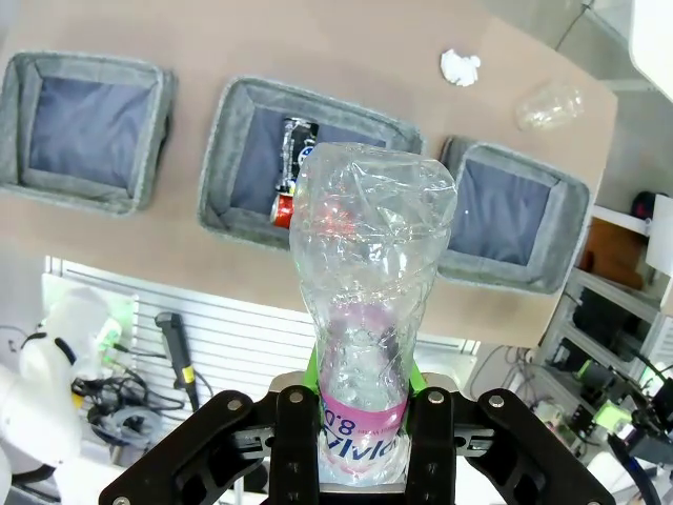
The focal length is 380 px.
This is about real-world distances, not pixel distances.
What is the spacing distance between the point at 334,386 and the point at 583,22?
2.118m

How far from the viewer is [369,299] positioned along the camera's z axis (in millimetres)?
97

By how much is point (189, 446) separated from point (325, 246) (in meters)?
0.064

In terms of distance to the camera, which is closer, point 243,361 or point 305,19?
point 305,19

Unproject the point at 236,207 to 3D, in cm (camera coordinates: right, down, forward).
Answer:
(-15.9, -7.7, 56.7)

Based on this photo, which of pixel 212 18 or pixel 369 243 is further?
pixel 212 18

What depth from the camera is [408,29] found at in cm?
52.6

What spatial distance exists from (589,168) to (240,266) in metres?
0.704

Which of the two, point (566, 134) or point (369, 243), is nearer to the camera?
point (369, 243)

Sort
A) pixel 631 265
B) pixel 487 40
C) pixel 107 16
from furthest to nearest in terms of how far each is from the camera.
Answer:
pixel 631 265, pixel 487 40, pixel 107 16

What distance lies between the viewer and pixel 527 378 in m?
1.915

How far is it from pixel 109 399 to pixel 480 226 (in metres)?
0.905

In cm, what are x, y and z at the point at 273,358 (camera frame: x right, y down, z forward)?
(-14.7, 22.4, 82.8)

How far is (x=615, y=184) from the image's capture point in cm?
165.1

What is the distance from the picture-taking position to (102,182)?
51.7 cm

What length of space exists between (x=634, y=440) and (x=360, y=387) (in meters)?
0.338

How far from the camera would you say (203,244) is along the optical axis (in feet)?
1.911

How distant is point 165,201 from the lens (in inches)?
21.69

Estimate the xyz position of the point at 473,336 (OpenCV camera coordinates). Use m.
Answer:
(0.268, 0.157, 0.725)

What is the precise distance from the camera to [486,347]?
1820 mm

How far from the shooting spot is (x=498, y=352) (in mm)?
1853

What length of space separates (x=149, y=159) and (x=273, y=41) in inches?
9.90

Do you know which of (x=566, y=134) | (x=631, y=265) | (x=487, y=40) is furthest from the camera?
(x=631, y=265)
